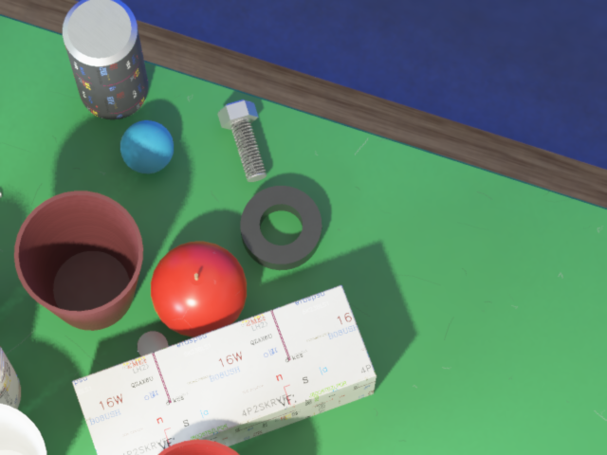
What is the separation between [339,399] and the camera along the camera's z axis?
1.692 meters

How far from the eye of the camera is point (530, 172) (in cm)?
271.1

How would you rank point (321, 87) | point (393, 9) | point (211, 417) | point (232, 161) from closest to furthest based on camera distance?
point (211, 417) < point (232, 161) < point (393, 9) < point (321, 87)

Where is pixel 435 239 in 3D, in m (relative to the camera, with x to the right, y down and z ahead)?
(0.099, 0.009, 1.753)

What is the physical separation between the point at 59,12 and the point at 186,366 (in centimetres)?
117.8

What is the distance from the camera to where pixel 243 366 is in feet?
5.434

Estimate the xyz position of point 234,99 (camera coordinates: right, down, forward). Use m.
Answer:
(-0.052, -0.098, 1.781)

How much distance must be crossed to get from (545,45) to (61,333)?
0.836m

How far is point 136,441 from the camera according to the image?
5.388 ft

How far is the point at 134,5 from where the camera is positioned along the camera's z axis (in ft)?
8.893

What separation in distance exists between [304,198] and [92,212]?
16.6cm

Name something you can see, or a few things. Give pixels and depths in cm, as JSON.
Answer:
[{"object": "cup", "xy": [81, 258], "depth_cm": 174.4}, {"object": "box", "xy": [231, 380], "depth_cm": 165.4}]

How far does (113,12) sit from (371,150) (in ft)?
0.779

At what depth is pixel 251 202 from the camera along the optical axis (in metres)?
1.740

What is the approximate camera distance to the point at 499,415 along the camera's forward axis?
5.636ft

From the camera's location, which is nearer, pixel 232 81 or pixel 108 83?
pixel 108 83

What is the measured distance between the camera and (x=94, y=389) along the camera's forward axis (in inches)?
65.03
